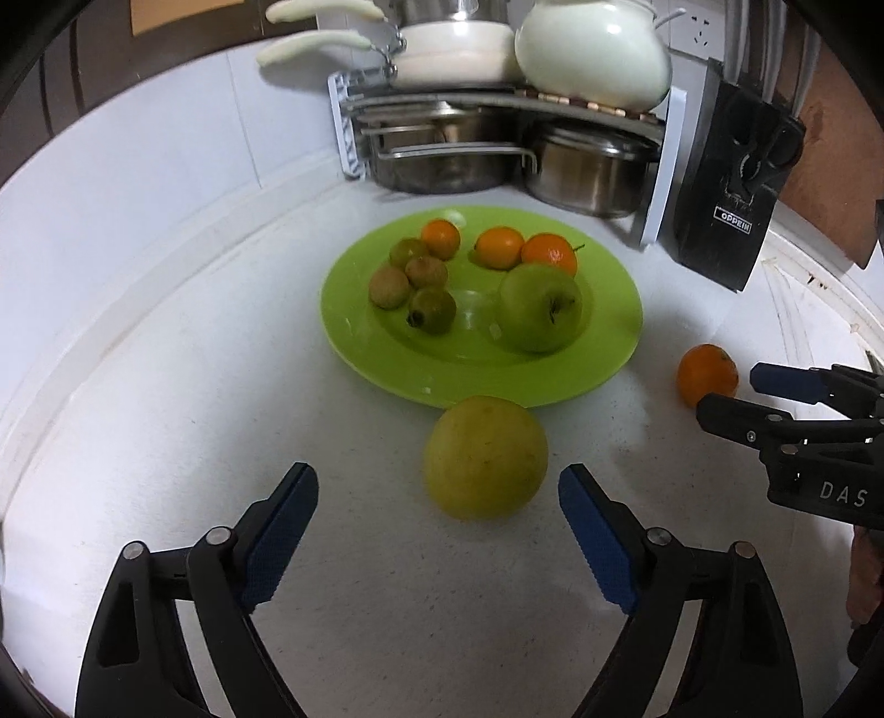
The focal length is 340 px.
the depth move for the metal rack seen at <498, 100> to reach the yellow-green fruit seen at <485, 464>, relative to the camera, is closer
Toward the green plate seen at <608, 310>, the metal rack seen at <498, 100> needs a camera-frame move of 6 cm right, 21 cm down and 4 cm back.
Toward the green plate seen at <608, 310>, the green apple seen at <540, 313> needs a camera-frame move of 6 cm right, 1 cm up and 4 cm forward.
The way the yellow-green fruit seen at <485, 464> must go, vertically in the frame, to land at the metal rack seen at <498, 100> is up.
